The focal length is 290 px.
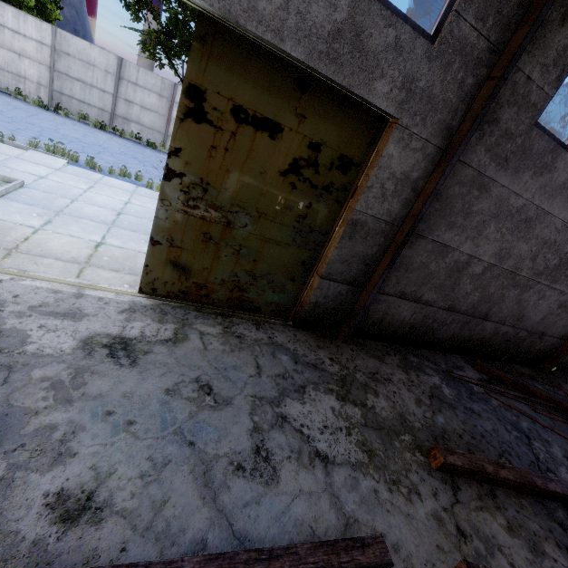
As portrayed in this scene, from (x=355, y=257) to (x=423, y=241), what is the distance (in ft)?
4.59

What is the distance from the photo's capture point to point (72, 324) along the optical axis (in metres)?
3.73

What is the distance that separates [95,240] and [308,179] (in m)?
4.49

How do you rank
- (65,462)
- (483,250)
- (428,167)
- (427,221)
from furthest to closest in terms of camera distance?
(483,250)
(427,221)
(428,167)
(65,462)

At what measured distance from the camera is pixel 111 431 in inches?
111

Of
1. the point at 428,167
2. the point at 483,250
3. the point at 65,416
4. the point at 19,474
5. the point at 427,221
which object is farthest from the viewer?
the point at 483,250

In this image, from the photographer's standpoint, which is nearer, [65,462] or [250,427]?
[65,462]

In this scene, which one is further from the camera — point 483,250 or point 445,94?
point 483,250

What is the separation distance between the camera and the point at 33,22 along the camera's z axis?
550 inches

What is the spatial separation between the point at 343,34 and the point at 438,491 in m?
5.81

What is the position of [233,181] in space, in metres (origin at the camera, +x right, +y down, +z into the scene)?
(-0.74, -1.50, 4.25)

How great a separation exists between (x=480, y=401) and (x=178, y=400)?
6.12 meters

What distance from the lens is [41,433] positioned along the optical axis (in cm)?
258

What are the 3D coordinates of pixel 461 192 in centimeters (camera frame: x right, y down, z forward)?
(315, -162, 514)

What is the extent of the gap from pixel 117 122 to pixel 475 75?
18.9m

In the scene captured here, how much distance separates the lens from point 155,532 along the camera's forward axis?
231 cm

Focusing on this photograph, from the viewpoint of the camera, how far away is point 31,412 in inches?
106

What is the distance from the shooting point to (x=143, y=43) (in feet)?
57.2

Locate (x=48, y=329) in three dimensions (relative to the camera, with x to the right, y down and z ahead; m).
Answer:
(-2.87, 0.55, 3.53)

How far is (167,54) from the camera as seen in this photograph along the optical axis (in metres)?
18.7

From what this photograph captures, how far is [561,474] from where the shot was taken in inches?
198

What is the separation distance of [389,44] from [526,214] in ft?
14.6

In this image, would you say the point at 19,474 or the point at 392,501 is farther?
the point at 392,501
